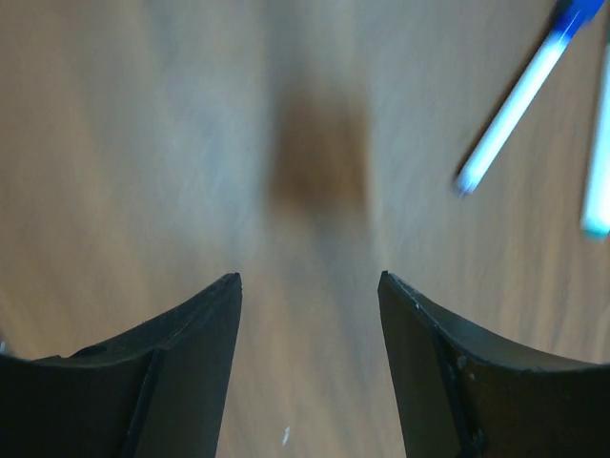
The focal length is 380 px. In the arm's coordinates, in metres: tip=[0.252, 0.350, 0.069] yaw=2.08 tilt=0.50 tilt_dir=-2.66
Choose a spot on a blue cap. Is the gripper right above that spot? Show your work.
Blue cap: pixel (564, 28)
Spot straight below the gripper: (308, 232)
Gap right in the image ~ 0.105 m
Gap up in the image ~ 0.095 m
Image right, in the arm's axes = (cos(yaw), sin(yaw)) = (cos(2.08), sin(2.08)) = (-0.487, 0.873)
Image up, in the arm's axes = (-sin(yaw), cos(yaw)) = (-0.873, -0.487)
Move = gap right * image right + gap up * image up = 0.105 * (-0.487, 0.873) + 0.095 * (-0.873, -0.487) = (-0.134, 0.045) m
Goal = tip + move = (0.252, 0.350) + (-0.134, 0.045) = (0.118, 0.395) m
Distance to move = sqrt((-0.134)**2 + 0.045**2) = 0.141 m
Lined up (within 0.02 m)? 0.141 >= 0.02, so no
